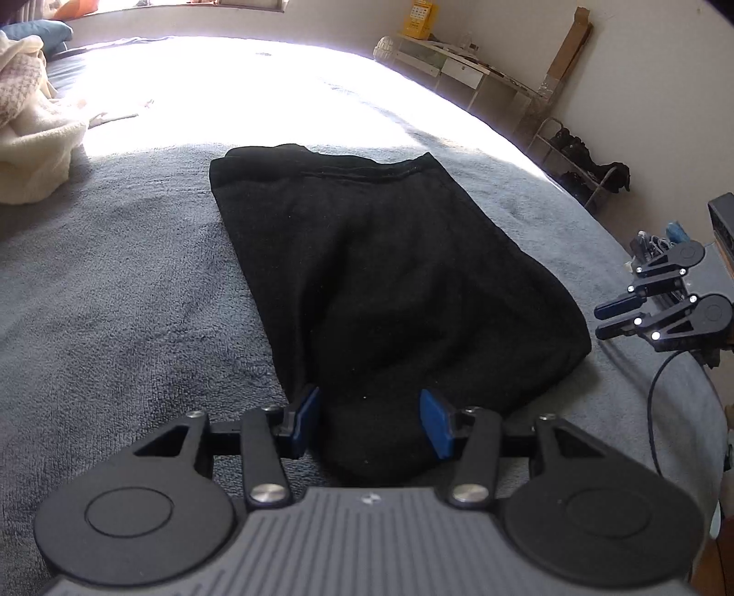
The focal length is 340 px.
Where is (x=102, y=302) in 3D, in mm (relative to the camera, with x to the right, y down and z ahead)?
(-152, -7, 152)

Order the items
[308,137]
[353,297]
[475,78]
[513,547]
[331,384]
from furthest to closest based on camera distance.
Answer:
[475,78] > [308,137] > [353,297] > [331,384] > [513,547]

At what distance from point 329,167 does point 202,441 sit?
0.903 feet

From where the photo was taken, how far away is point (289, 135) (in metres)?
0.357

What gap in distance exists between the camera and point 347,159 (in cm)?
31.6

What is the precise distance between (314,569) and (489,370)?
0.602 ft

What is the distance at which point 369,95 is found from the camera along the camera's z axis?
2.009 ft

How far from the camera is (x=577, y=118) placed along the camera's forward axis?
130.4cm

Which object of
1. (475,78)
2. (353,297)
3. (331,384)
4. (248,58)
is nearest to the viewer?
(331,384)

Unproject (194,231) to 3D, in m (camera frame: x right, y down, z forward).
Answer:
(-0.121, -0.058, 0.211)

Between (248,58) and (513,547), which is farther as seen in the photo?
(248,58)

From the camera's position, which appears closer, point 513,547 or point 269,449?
point 513,547

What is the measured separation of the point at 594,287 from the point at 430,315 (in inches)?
11.83

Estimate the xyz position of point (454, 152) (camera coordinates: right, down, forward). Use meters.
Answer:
(0.141, -0.271, 0.512)

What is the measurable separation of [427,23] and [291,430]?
86.16 inches

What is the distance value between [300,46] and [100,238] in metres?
1.140

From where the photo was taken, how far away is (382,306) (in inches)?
8.20

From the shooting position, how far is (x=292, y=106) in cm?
43.1

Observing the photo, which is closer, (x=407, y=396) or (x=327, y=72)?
(x=407, y=396)

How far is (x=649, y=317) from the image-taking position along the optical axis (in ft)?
0.728

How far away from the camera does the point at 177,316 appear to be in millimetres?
166

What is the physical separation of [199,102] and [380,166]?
11.14 inches

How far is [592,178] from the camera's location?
1.196 metres
